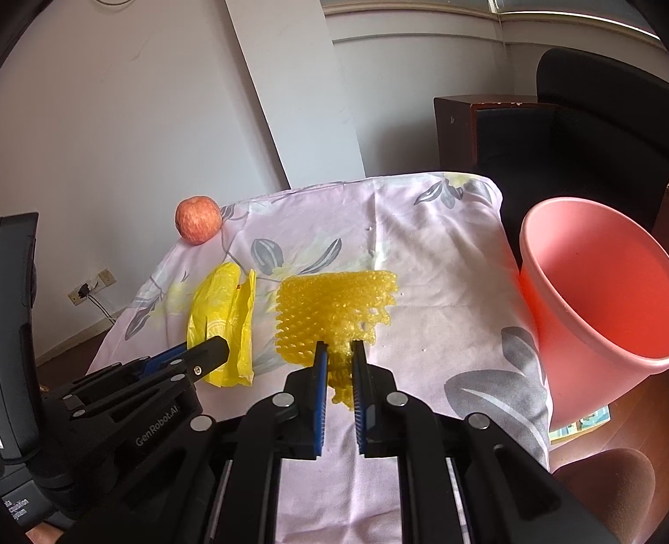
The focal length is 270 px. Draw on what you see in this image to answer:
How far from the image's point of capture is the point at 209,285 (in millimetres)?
185

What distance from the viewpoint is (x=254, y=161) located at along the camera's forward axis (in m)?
0.922

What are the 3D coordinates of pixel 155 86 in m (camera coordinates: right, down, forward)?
(-0.646, -0.674, 0.626)

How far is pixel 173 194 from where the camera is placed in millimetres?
907

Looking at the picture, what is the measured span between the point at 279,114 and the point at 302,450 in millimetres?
892

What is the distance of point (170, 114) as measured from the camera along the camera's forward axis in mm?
715

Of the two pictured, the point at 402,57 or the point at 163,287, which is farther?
the point at 402,57

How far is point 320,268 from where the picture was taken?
28.9cm

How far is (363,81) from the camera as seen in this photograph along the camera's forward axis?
2.982 feet

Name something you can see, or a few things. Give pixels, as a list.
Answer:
- yellow foam fruit net [333,309]
- pink bin [598,293]

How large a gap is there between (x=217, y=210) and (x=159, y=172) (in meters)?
0.715

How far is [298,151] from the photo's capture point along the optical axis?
2.744 ft

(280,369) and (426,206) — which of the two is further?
(426,206)

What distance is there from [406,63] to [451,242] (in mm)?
1091

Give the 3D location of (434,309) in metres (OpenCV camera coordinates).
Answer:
(0.083, 0.031, 0.211)

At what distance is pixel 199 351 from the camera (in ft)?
0.445

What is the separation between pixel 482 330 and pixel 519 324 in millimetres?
30

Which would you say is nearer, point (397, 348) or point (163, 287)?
point (397, 348)
